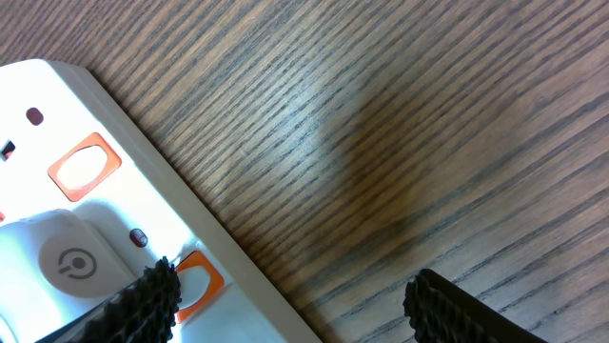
how should u move the fingers to reach the orange switch at pixel (195, 284) (side, height, depth) left: 37 mm, then down: 9 mm, then forward: 8 mm
